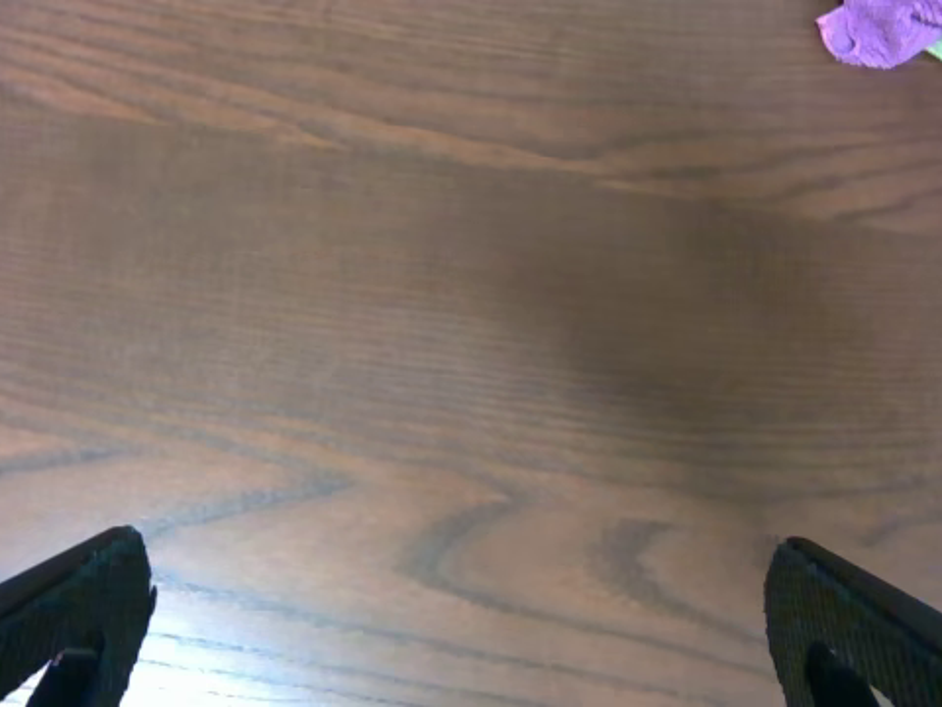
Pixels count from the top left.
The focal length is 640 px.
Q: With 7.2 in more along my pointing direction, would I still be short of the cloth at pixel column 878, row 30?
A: Yes
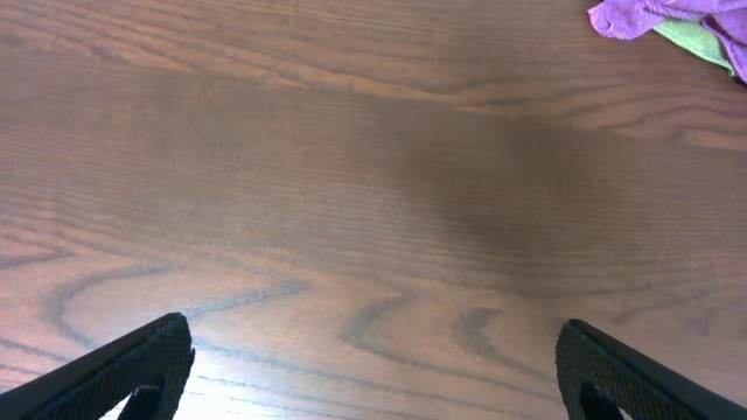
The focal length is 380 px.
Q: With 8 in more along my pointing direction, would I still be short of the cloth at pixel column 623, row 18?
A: Yes
